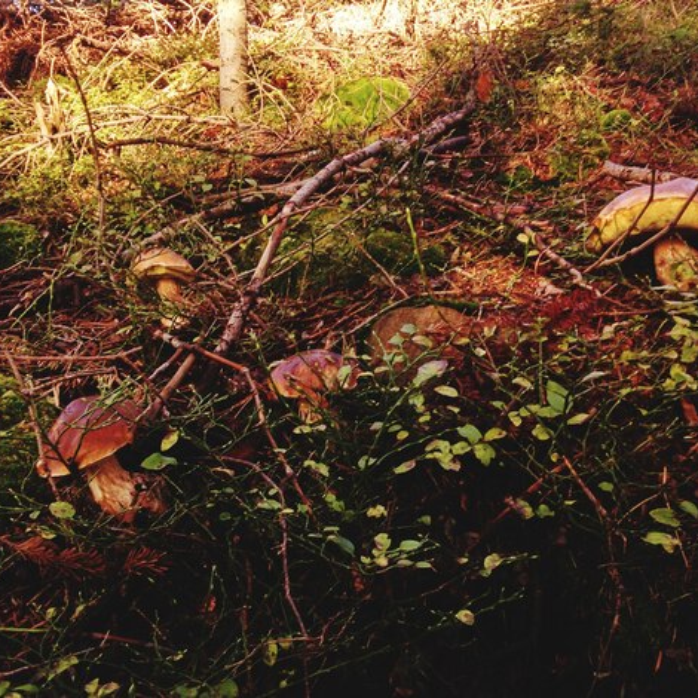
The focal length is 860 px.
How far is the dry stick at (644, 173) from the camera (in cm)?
121.1
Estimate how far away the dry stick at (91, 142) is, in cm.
105.6
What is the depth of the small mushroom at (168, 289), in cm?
104.2
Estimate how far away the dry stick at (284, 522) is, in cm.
78.2
